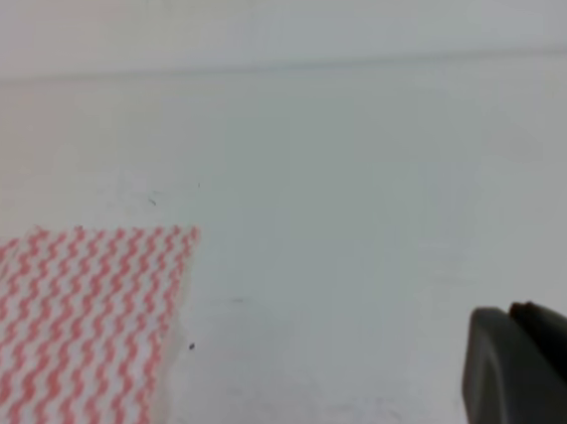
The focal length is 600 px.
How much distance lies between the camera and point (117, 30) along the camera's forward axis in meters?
0.73

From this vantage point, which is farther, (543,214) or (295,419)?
(543,214)

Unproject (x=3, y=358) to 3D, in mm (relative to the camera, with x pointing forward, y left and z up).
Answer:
(342, 158, -83)

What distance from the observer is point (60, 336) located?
1.167 ft

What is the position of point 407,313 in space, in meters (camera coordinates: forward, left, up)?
(0.351, -0.072, -0.059)

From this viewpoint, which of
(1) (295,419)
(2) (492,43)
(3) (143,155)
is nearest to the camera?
(1) (295,419)

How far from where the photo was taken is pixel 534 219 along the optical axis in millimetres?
425

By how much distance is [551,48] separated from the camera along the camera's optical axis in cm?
67.9

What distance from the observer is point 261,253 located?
41.3 cm

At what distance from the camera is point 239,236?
1.424 ft

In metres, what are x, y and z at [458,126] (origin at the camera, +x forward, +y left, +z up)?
(0.565, -0.161, 0.079)

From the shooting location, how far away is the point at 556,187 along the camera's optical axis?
0.46m

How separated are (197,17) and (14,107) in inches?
9.19

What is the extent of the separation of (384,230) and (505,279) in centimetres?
9.0

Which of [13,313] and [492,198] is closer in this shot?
[13,313]

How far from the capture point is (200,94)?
69.1cm

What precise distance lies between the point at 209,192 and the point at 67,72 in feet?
1.23

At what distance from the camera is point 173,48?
0.73 m

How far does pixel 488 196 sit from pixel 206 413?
0.27 meters

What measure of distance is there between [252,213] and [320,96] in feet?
0.80

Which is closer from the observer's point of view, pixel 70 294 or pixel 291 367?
pixel 291 367

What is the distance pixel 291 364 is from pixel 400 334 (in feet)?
0.21

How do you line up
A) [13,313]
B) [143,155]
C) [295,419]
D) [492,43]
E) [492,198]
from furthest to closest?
[492,43] > [143,155] > [492,198] > [13,313] > [295,419]
